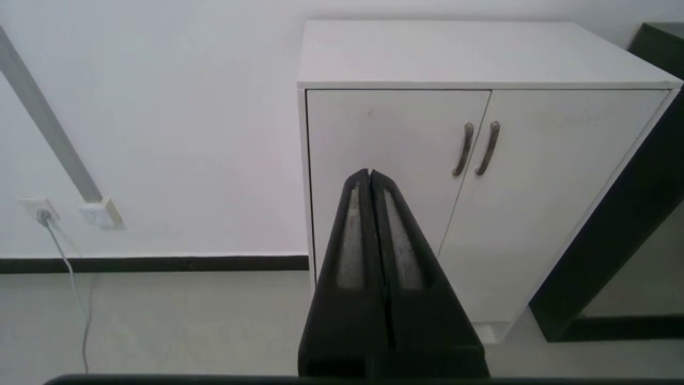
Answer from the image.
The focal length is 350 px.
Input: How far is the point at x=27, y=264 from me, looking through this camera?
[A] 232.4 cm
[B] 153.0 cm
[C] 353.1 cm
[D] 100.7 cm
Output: D
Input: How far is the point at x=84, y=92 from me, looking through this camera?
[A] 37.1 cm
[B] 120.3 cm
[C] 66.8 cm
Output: C
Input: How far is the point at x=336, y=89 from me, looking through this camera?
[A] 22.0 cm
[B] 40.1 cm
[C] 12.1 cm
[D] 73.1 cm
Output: B
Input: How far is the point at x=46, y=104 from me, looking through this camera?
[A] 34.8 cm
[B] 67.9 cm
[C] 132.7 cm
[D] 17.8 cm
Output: B
